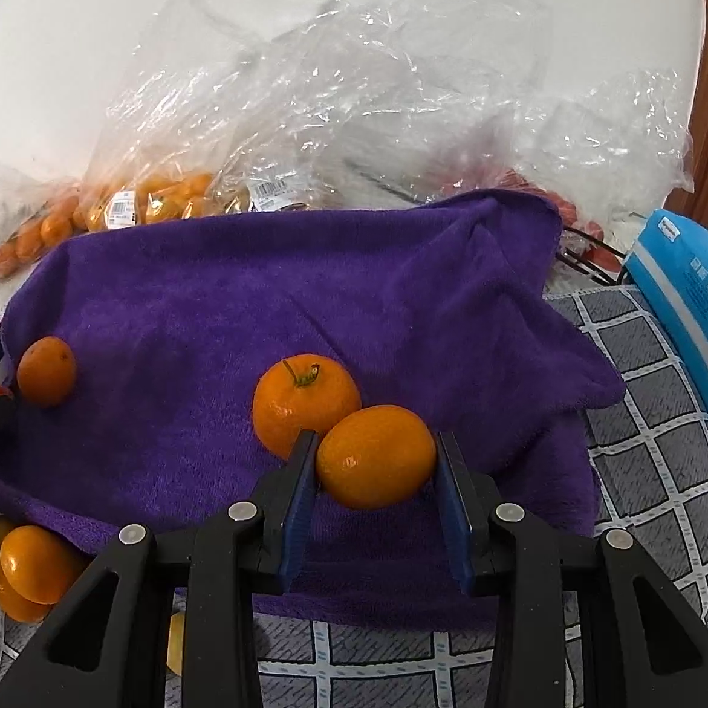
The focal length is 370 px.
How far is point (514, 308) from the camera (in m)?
0.163
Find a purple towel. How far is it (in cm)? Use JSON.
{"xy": [173, 315], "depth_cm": 20.3}
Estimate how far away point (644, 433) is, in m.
0.148
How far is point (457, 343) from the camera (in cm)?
18.0
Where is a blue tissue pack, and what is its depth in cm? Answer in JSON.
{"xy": [690, 302], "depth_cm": 16.4}
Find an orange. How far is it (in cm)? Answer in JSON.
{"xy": [374, 460], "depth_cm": 9.7}
